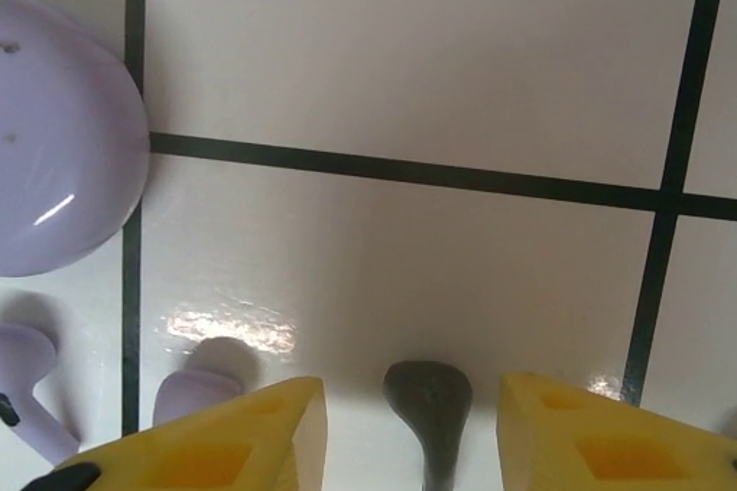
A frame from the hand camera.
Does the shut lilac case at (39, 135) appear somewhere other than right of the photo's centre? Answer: yes
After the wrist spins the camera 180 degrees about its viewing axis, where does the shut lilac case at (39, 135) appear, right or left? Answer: right
